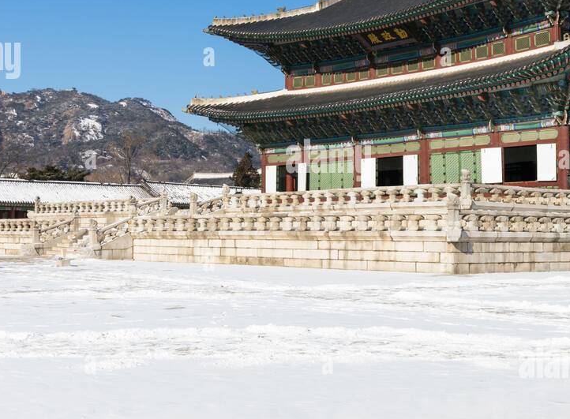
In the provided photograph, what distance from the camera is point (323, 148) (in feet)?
132

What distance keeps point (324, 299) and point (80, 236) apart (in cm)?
2268

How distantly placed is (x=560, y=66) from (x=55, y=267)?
1986 cm

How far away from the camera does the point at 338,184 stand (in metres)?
39.6

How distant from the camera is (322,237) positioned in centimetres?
2577

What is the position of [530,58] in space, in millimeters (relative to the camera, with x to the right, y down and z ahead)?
(10332, -6357, 31343)

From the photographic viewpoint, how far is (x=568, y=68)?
2803 centimetres

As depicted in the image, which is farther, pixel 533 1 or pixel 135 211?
pixel 135 211

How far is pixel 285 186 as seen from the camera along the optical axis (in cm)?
4268

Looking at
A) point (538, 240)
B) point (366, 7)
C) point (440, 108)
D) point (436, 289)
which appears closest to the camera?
point (436, 289)

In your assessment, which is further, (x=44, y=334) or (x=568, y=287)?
(x=568, y=287)

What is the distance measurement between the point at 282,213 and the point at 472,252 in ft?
28.7

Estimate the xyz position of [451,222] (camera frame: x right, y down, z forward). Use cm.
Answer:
(474, 36, 2141)

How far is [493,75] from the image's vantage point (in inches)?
1196

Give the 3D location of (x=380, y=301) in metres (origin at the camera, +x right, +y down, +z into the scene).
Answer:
(1.87, 1.80, 14.82)

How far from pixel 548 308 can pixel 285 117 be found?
88.3ft

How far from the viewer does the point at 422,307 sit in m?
13.8

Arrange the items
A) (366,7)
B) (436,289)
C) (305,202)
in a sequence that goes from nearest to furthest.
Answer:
(436,289)
(305,202)
(366,7)

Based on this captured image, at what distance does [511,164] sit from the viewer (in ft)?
106

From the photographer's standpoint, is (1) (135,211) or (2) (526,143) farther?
(1) (135,211)

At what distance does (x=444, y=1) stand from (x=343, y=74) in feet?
31.6

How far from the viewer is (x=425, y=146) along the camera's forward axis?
3554 centimetres

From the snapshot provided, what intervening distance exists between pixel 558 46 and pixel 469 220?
42.1 feet
